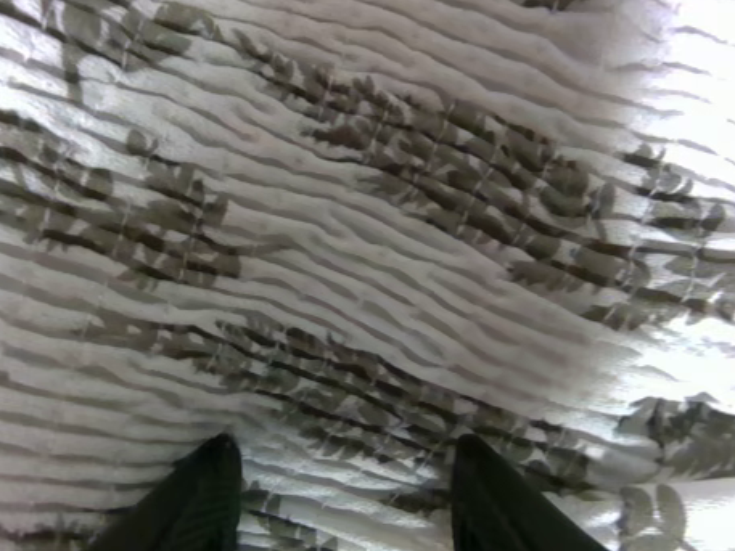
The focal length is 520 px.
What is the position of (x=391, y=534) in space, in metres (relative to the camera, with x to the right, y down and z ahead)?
(0.003, 0.028, 0.056)

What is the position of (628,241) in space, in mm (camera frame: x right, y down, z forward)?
(25, -3, 51)

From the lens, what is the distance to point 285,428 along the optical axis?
51 mm

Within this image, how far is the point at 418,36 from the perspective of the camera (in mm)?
44

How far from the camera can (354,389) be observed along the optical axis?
52 millimetres

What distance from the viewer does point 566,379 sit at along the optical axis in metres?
0.054

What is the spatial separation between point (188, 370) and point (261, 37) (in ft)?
0.098

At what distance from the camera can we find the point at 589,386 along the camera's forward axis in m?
0.055

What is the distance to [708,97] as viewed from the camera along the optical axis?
49 mm

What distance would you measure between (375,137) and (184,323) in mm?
24

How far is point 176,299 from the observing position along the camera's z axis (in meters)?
0.046

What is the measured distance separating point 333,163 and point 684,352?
0.040 meters

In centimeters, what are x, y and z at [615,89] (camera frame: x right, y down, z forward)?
(2.2, -1.6, 4.7)

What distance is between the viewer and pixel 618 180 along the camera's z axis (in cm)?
5.0

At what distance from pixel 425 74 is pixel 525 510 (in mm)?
40

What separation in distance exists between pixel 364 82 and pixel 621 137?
0.024 metres

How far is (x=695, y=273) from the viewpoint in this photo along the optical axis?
5.2 centimetres

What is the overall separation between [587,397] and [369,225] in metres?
0.029
